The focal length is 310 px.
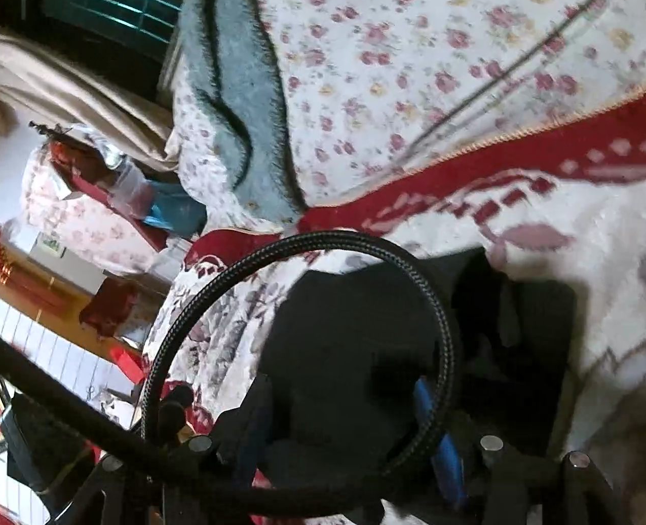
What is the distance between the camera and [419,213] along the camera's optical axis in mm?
326

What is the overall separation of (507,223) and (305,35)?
16.89 inches

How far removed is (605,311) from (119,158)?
5.013ft

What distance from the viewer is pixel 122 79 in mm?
1030

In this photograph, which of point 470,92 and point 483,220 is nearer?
point 483,220

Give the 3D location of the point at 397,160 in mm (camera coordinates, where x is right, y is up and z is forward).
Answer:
(106, 151, 432)

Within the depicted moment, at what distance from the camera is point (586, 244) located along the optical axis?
15.0cm

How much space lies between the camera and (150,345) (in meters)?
0.828

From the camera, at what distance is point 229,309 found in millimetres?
738

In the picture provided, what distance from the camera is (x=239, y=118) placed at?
61.5 cm

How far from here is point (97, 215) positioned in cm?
139.9

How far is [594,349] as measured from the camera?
115 mm

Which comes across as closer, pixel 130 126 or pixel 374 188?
pixel 374 188

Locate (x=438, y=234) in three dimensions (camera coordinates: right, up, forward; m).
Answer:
(0.105, 0.027, 0.275)

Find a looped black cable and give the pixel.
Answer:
(297,249)

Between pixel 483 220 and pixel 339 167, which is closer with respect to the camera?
pixel 483 220

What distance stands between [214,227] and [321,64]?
708 millimetres

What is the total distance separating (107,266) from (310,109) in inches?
67.60
